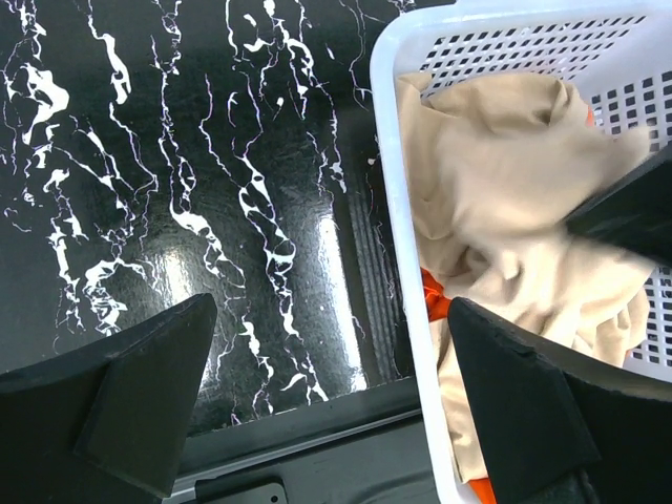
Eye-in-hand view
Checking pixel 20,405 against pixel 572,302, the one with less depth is pixel 20,405.
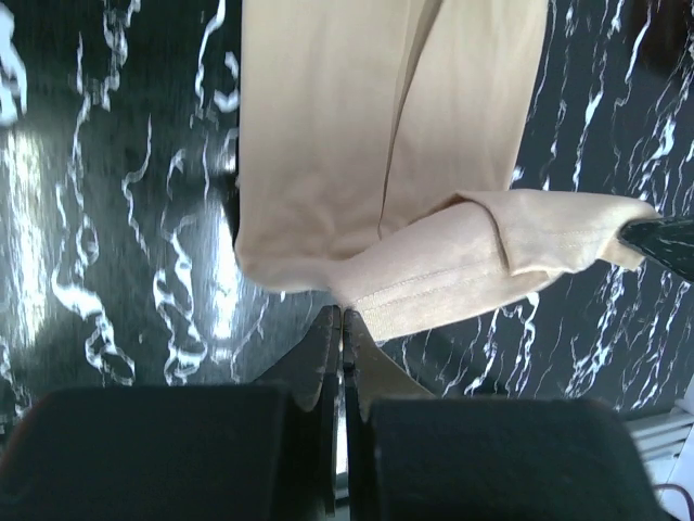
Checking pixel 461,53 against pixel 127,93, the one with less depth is pixel 127,93.
